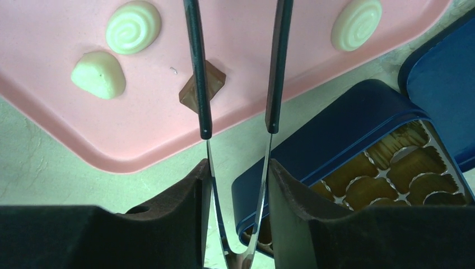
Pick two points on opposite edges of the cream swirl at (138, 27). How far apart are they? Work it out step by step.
Actual size ≈ 3.1 cm
Edges: (107, 27), (160, 27)
Size in pixels = 160 − 107 = 53 px
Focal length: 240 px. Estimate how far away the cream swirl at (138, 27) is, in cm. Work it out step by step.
Depth = focal length × actual size / size in pixels = 240 × 3.1 / 53 = 14.0 cm
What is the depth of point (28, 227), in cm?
3.2
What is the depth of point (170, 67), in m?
0.18
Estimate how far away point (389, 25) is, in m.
0.18
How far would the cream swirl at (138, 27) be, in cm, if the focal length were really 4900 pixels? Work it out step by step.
Depth = focal length × actual size / size in pixels = 4900 × 3.1 / 53 = 286.6 cm
